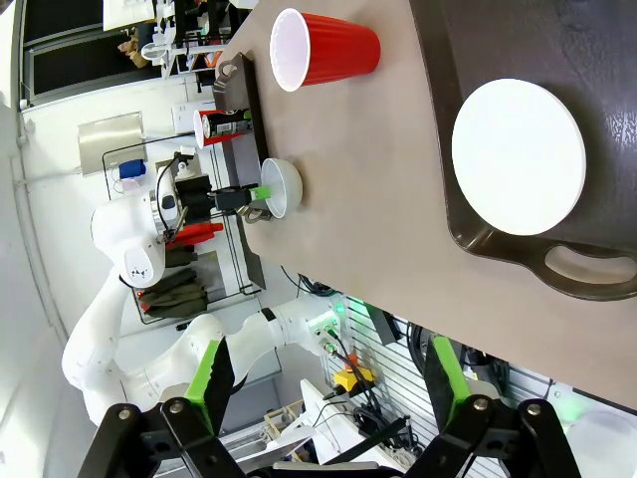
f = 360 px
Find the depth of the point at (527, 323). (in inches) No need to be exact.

approx. 12 inches

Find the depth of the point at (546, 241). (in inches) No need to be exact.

approx. 11 inches

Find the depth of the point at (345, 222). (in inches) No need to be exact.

approx. 22 inches

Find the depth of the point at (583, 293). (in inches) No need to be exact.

approx. 9 inches

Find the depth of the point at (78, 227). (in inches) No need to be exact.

approx. 144 inches

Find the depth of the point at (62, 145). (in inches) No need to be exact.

approx. 133 inches

